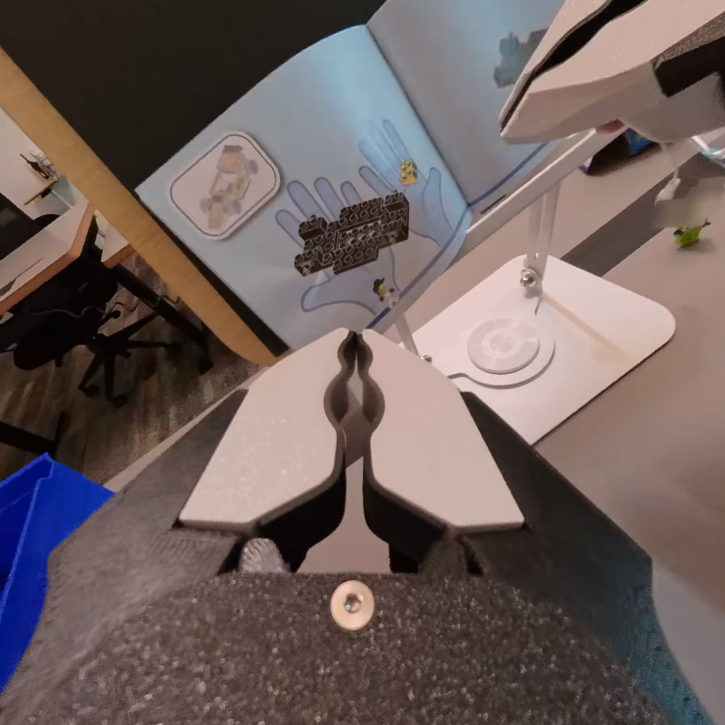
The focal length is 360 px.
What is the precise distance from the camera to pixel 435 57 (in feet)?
0.560

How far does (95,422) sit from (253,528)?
7.798 ft

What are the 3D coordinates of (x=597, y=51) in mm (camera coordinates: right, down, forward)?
(75, -99, 113)

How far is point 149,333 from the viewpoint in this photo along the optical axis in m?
2.253

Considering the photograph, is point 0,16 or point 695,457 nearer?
point 0,16

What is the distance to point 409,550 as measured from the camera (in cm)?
7.2

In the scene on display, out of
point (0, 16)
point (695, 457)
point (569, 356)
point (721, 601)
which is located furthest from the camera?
point (569, 356)

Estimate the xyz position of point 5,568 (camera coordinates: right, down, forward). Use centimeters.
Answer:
(-44.3, 25.5, 44.2)

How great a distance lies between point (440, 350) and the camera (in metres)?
0.365

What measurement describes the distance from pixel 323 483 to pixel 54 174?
177.68 inches

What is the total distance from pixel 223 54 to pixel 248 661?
0.668ft

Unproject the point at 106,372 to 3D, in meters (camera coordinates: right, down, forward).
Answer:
(-1.378, 0.050, 1.906)

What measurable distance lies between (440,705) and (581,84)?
0.162m

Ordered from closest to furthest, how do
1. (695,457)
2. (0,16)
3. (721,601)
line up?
(0,16) < (721,601) < (695,457)

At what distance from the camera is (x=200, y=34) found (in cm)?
14.6

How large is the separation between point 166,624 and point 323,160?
172 mm

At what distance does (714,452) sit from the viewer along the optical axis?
23.5cm

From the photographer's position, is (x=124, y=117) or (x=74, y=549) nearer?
(x=74, y=549)

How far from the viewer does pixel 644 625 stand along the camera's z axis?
0.171 feet

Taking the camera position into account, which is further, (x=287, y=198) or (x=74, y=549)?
(x=287, y=198)

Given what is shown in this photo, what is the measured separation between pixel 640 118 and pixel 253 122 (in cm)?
15.0

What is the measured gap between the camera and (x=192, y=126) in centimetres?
15.4

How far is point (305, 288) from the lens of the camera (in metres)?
0.177
